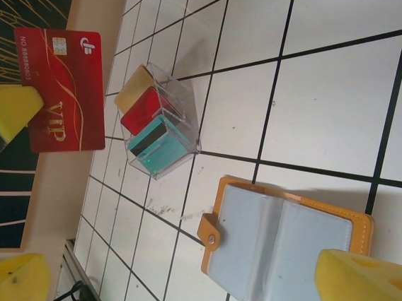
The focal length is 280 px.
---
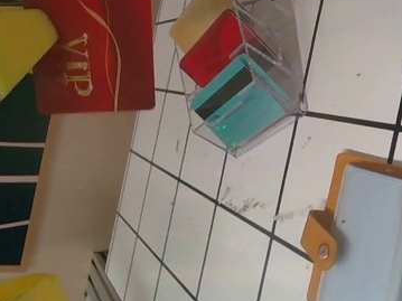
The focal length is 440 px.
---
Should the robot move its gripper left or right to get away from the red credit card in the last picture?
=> Right
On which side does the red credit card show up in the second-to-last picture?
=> Left
